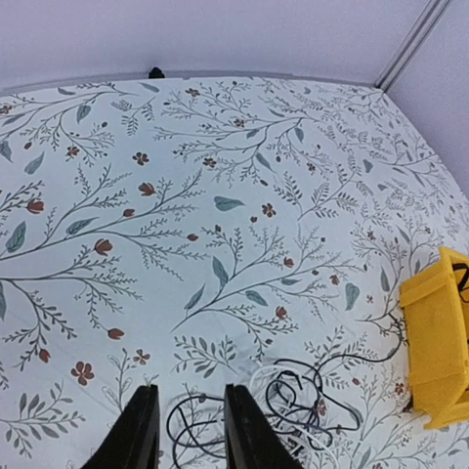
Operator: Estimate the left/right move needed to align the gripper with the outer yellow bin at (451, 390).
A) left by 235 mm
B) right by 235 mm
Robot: B) right by 235 mm
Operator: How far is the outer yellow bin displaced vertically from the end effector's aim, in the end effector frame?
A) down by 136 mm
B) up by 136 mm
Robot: A) down by 136 mm
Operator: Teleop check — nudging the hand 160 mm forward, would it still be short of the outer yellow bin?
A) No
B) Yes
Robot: A) No
